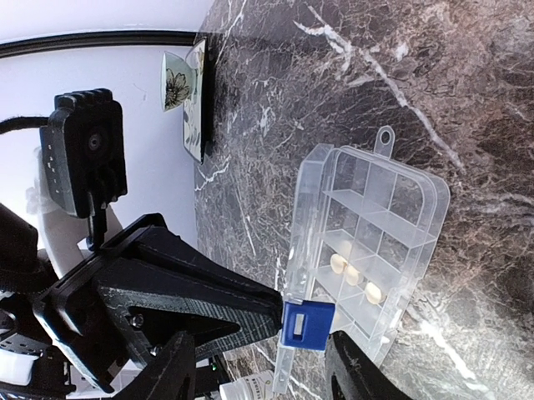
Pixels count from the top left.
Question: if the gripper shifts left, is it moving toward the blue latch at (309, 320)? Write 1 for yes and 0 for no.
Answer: 0

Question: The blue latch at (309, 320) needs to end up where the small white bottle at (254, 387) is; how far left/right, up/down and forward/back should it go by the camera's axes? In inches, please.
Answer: 0.9 in left, 5.9 in down, 6.0 in forward

